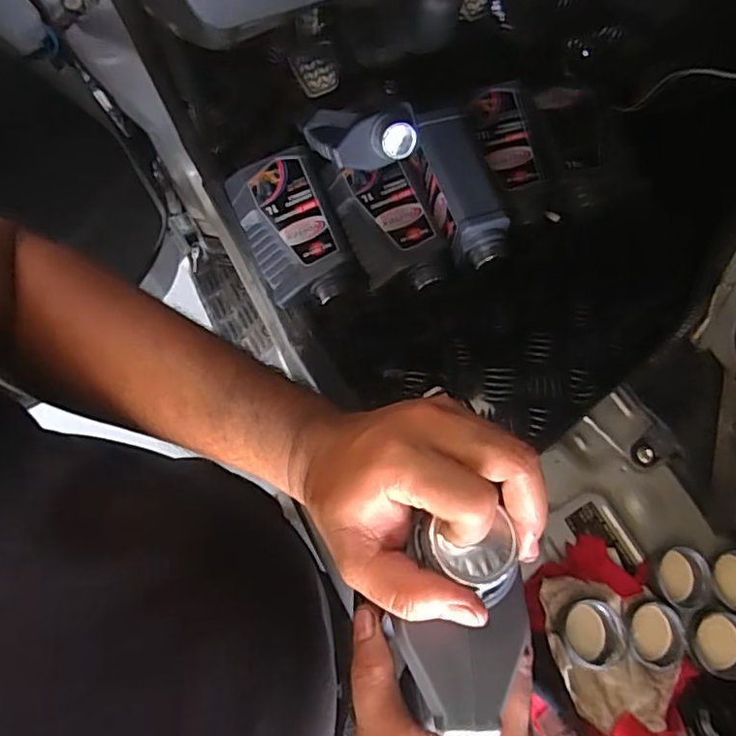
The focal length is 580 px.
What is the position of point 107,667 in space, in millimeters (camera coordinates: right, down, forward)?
(-98, 112, 229)

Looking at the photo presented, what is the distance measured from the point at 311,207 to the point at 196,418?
1.621ft

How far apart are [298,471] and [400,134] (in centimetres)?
50.0

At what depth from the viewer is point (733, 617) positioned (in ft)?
1.63

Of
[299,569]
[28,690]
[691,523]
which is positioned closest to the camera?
[28,690]

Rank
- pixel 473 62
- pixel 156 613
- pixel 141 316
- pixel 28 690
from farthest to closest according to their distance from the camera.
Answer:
pixel 473 62, pixel 141 316, pixel 156 613, pixel 28 690

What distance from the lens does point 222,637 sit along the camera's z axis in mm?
294

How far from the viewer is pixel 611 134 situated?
0.79 m

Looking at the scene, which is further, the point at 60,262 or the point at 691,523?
the point at 691,523

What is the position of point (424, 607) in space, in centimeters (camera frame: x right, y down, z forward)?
(2.5, 10.2, 25.3)

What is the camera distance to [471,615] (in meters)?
0.25

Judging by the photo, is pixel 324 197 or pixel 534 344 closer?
pixel 534 344

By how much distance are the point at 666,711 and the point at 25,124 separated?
0.78 meters

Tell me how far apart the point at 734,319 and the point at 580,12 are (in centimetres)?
58.2

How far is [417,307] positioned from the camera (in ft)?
2.42

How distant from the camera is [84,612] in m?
0.23

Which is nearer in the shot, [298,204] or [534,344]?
[534,344]

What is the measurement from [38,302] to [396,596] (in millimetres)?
250

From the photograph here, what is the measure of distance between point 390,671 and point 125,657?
5.03 inches

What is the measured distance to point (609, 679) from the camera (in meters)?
0.48

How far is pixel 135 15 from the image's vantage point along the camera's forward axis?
0.57 m

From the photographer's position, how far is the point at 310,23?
0.70m

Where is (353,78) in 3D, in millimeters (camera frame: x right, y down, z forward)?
(-21, -437, 848)
